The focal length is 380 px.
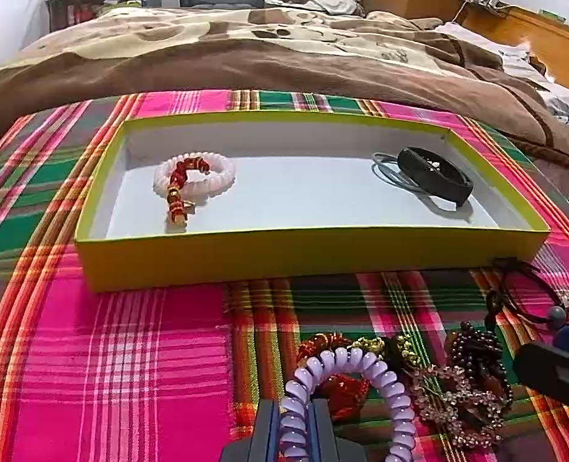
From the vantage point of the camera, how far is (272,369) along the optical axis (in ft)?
0.492

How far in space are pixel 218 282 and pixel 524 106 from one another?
1.050 meters

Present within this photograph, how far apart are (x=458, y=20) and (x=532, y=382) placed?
243.4cm

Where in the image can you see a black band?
[436, 183]

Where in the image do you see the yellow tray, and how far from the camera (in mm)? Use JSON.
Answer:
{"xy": [300, 257], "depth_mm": 184}

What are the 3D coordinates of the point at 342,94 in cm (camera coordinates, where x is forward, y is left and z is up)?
(72.2, -11.2, 27.7)

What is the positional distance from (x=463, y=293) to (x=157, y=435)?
17.5 centimetres

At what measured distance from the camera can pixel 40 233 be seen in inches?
8.16

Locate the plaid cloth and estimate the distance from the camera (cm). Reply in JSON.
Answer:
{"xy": [84, 374], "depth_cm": 13.8}

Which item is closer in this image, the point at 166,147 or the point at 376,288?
the point at 376,288

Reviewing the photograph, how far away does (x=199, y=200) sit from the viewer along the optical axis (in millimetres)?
238

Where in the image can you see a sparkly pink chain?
[461, 405]

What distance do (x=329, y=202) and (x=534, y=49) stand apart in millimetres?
1920

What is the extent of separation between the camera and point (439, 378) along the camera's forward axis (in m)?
0.148

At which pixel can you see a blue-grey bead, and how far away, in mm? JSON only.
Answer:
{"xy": [556, 314], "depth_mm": 183}

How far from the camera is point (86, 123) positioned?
34.1 cm

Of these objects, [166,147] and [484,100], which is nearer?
[166,147]

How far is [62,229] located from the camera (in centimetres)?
21.2

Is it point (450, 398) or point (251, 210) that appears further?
point (251, 210)

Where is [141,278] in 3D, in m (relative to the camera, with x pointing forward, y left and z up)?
(0.172, 0.068, -0.021)

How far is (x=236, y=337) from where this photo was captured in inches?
6.37

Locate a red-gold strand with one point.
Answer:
(178, 179)

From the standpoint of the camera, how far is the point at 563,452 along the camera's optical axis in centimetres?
12.1
